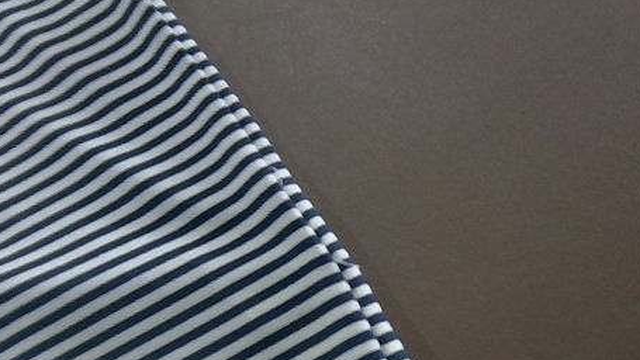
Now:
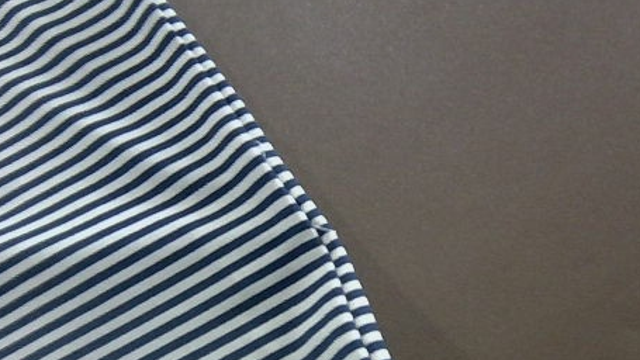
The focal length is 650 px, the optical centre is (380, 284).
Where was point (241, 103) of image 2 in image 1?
[256, 126]
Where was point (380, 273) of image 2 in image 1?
[404, 310]
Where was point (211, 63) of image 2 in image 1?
[224, 84]
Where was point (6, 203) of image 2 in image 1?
[0, 232]
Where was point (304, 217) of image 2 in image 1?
[324, 250]
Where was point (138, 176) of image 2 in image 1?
[143, 205]
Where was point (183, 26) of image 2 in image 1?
[194, 43]
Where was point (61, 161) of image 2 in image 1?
[60, 187]
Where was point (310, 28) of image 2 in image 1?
[330, 46]
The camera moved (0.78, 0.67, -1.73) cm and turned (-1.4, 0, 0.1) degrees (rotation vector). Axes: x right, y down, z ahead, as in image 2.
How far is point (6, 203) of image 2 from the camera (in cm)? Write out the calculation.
Same point in image 1: (0, 232)
Lens distortion: small
With the camera's turn undone = (0, 232) rotated by (1.4, 0, -0.1) degrees = (-1, 217)
Shift in y = 217 - 203 = 14 px
Pixels from centre = 217 - 284 = -67 px
Depth = (focal length × move down - pixels from centre × move ahead) / shift = (650 × 0.67 - (-67) × (-1.73)) / 14 = (435.5 - 115.91) / 14 = 319.59 / 14 = 22.8 cm
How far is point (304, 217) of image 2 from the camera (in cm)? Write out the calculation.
Same point in image 1: (324, 250)
Lens distortion: small
With the camera's turn undone = (324, 250) rotated by (1.4, 0, -0.1) degrees = (324, 234)
Shift in x = 324 - 304 = 20 px
Pixels from centre = 324 - 380 = -56 px
Depth = (focal length × move right - pixels from centre × move ahead) / shift = (650 × 0.78 - (-56) × (-1.73)) / 20 = (507 - 96.88) / 20 = 410.12 / 20 = 20.5 cm
